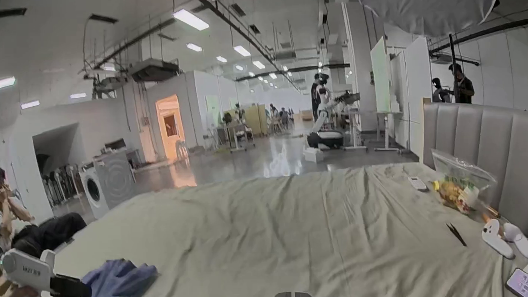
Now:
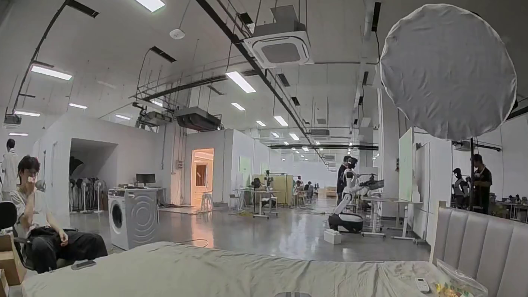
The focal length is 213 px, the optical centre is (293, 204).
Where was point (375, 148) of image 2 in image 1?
[347, 65]
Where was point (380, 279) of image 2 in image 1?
[370, 181]
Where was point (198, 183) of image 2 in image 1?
[169, 133]
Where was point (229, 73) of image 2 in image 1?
[177, 14]
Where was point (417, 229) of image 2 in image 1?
[400, 140]
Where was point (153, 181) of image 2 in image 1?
[122, 146]
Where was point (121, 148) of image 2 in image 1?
[83, 125]
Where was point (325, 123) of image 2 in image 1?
[289, 47]
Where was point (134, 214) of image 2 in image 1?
[108, 181]
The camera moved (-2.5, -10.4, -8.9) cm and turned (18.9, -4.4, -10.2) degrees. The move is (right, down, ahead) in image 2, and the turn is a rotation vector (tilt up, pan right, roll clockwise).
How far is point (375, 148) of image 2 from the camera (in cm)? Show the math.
In image 1: (347, 65)
Lens distortion: too large to triangulate
Depth by eye ≈ 687.7 cm
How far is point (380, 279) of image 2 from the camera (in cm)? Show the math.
In image 1: (370, 181)
Lens distortion: too large to triangulate
Depth by eye ≈ 95.1 cm
